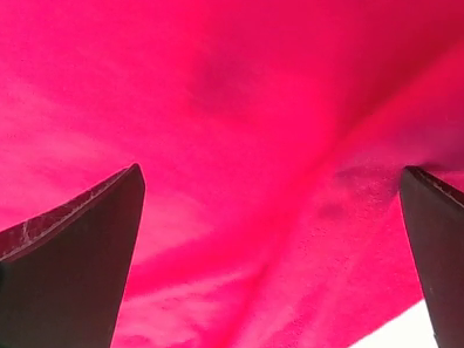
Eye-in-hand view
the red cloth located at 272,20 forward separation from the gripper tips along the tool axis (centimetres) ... 3
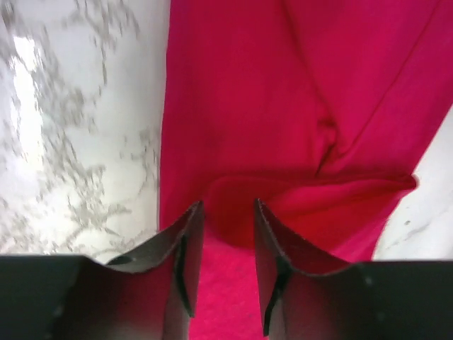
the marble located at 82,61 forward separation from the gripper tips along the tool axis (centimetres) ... 4
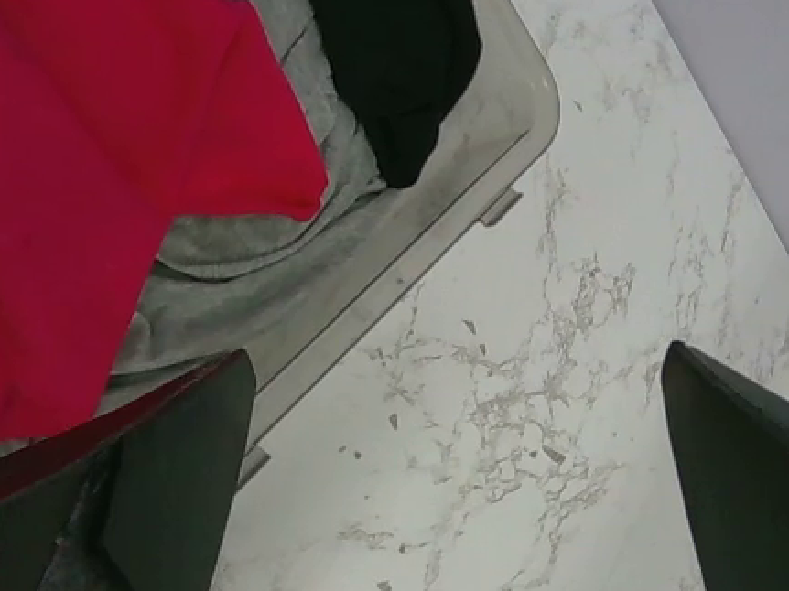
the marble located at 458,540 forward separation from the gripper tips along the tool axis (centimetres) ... 10
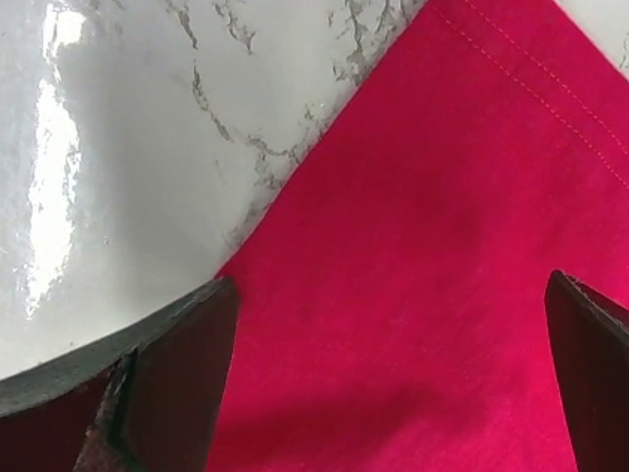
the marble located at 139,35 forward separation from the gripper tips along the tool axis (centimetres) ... 3
